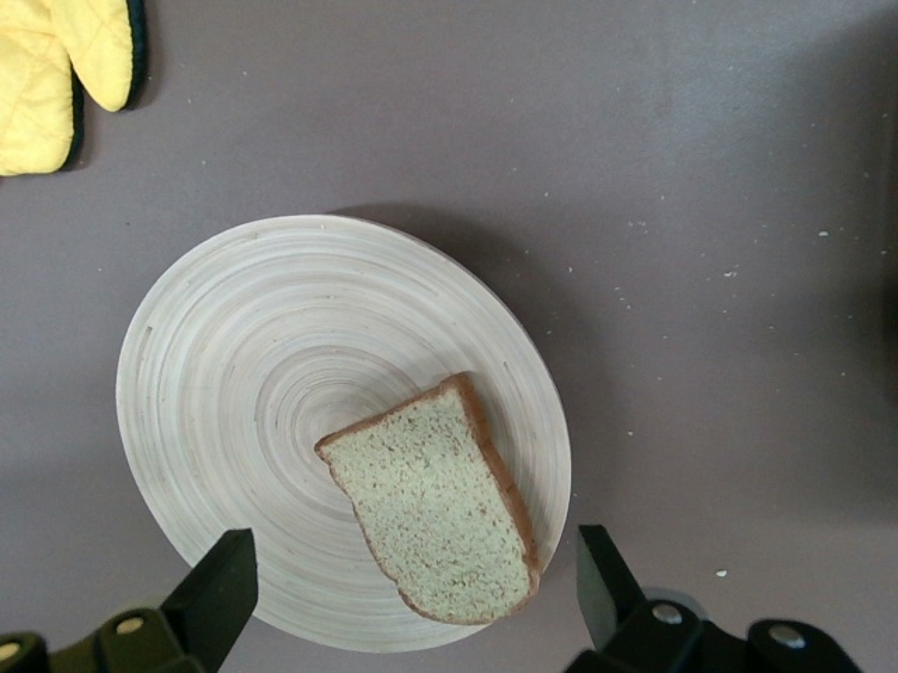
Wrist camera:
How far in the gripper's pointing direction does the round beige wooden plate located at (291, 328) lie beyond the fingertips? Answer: 0.191 m.
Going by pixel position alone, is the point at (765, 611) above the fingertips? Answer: No.
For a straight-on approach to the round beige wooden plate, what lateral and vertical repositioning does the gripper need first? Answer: Left: 0.091 m; up: 0.044 m.
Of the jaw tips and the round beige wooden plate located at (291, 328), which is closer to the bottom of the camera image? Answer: The jaw tips.
